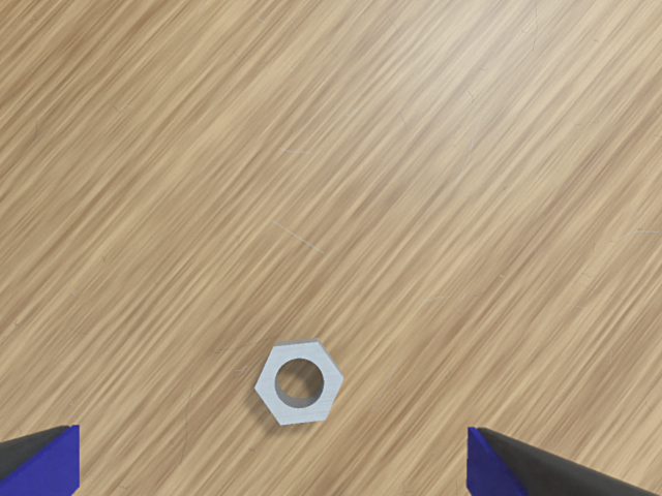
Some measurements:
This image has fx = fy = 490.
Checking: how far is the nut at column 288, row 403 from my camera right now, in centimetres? Approx. 20.4 centimetres
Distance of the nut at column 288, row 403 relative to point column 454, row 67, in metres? Approx. 0.171 metres
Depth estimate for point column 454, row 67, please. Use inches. Approx. 9.1 inches
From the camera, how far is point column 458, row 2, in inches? Approx. 9.2 inches
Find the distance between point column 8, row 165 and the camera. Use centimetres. Approx. 21.9 centimetres
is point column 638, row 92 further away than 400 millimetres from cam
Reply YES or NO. NO
